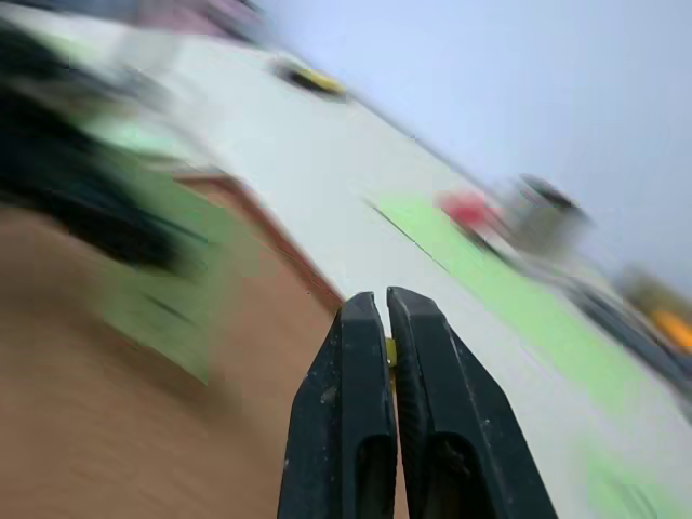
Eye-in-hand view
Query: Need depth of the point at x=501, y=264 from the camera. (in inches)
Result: About 19.0 inches.
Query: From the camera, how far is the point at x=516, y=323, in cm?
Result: About 39.5 centimeters.
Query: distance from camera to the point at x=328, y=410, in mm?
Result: About 64 millimeters.
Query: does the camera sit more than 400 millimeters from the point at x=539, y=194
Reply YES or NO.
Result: YES.
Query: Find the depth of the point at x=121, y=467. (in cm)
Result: About 17.1 centimeters.
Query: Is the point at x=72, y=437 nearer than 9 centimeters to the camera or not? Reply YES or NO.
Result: NO.
